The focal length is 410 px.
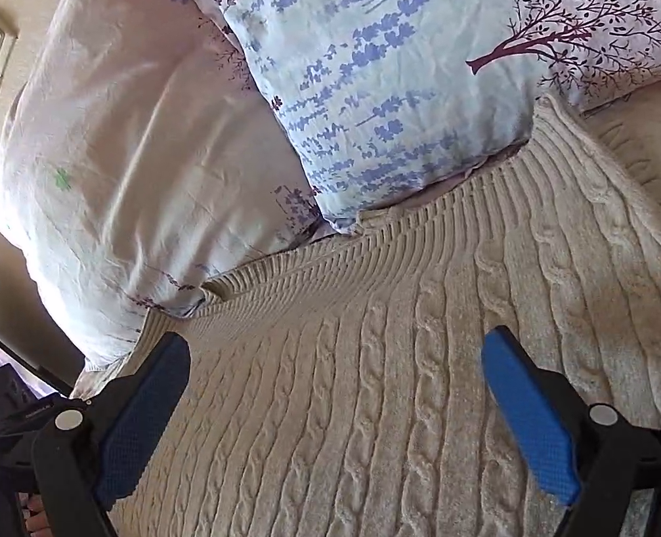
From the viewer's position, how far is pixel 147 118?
0.285 m

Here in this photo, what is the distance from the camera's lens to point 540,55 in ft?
0.497

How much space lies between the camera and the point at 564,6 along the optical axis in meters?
0.131

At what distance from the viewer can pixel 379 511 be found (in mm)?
121

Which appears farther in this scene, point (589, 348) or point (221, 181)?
point (221, 181)

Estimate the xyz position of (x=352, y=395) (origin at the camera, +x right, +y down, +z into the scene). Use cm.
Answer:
(0.9, 5.4, 16.6)

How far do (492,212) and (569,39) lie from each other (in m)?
0.093

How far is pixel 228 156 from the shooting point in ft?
0.979

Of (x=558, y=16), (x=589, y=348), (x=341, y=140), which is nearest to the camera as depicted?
(x=589, y=348)

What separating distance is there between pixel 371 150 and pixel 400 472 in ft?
0.566

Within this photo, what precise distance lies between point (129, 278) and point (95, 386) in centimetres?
34.3

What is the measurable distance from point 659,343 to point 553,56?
0.138m

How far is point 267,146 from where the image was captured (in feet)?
0.972

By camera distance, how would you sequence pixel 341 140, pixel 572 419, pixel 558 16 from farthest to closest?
pixel 341 140
pixel 558 16
pixel 572 419

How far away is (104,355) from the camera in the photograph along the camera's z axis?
1.701 ft

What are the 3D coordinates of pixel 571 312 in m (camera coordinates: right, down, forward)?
(0.079, 0.017, 0.116)

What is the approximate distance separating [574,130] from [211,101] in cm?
25.0

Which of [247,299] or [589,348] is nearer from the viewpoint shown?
[589,348]

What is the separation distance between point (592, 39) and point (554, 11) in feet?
0.073

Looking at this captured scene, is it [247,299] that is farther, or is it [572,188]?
[247,299]

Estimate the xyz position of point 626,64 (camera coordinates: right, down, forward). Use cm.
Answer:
(14.2, -9.3, 13.5)

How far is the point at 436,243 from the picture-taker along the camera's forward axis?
0.669 feet

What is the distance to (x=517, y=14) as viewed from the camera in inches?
5.66
